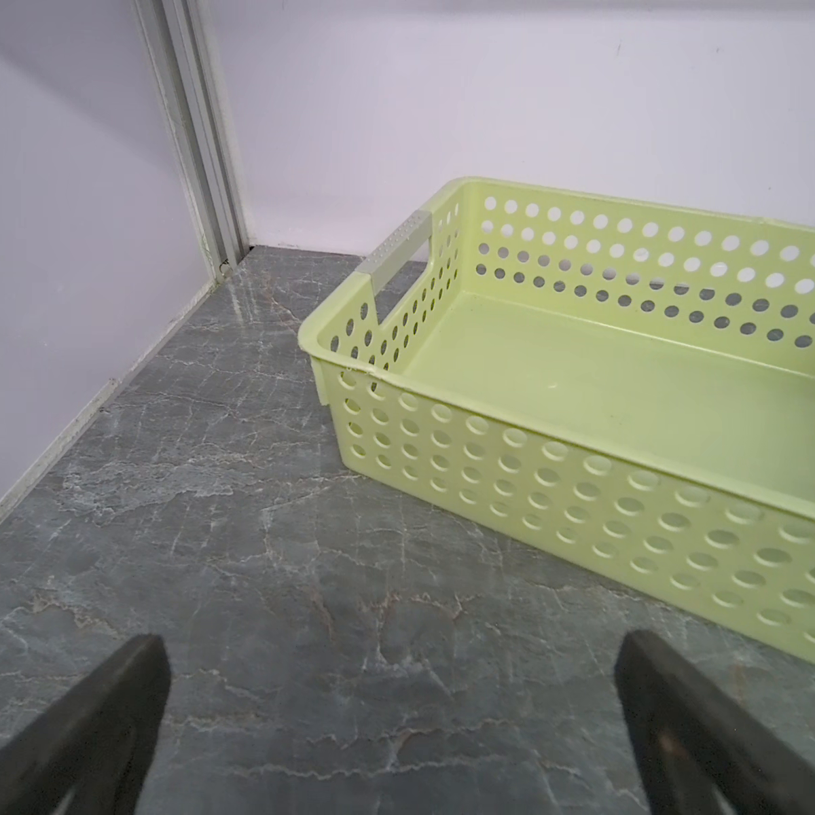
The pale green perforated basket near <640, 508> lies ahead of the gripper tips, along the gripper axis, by 2.8 inches.
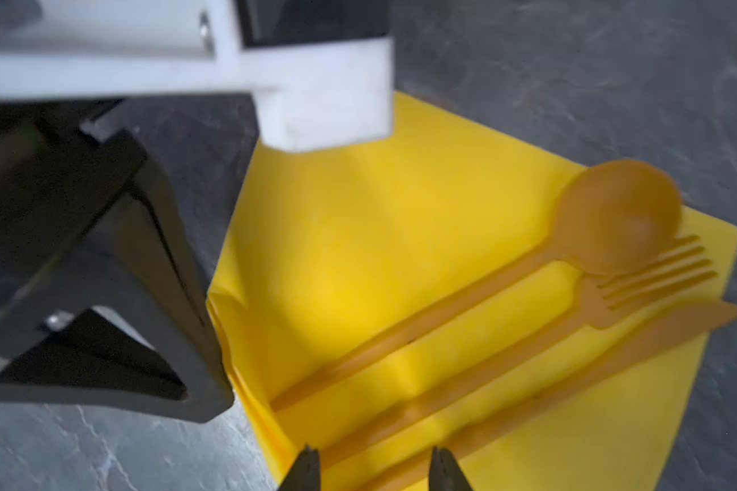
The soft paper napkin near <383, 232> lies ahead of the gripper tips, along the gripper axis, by 3.4 inches.
